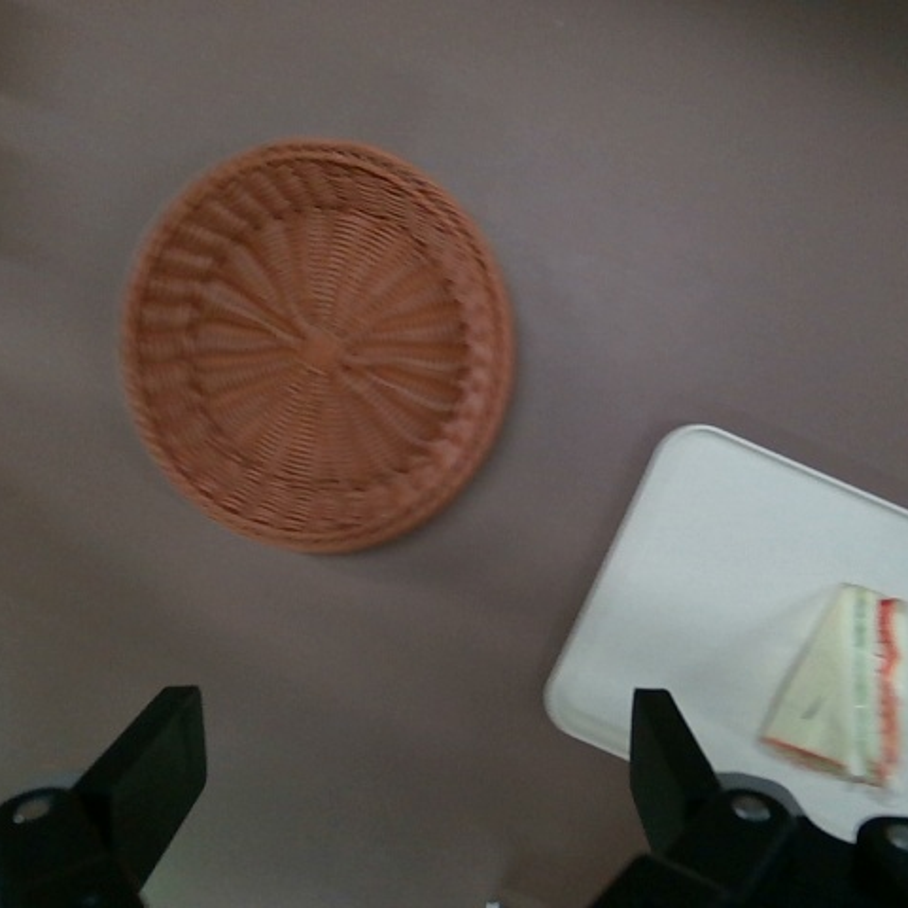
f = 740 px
<question>Is the sandwich neither left of the centre nor in the exact middle of the photo?
Options: no | yes</question>
<answer>yes</answer>
<question>Cutting the print down the middle and keeping only the left piece, would you still have most of the basket seen at <316, 345>?
Options: no | yes</question>
<answer>yes</answer>
